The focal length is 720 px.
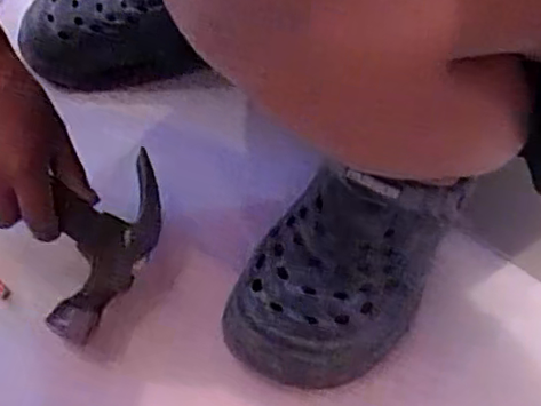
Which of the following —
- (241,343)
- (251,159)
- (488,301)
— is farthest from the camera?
(251,159)

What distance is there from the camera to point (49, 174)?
0.518 metres

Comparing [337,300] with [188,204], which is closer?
[337,300]

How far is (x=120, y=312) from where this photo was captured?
1.847 ft

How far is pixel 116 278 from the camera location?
1.745 ft

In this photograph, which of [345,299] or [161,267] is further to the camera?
[161,267]

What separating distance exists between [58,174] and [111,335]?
129mm

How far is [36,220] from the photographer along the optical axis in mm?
518

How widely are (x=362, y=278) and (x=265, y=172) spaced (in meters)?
0.162

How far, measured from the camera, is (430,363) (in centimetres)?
55.0

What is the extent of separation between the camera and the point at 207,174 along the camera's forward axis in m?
0.645

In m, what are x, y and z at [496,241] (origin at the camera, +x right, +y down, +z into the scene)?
(0.194, 0.033, 0.618)

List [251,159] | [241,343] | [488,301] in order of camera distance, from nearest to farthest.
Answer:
[241,343] → [488,301] → [251,159]

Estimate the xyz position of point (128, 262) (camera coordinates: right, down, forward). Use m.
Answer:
(-0.104, 0.043, 0.536)

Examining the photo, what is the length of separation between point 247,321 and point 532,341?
23.2 cm

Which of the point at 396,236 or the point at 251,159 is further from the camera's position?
the point at 251,159

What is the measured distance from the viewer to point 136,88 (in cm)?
65.2

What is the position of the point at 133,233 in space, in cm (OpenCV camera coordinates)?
(-10.2, 2.2, 53.9)

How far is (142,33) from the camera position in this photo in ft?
2.065

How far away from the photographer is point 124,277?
535mm

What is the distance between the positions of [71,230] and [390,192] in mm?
236

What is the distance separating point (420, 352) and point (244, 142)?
242 millimetres

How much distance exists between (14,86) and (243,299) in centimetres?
22.0
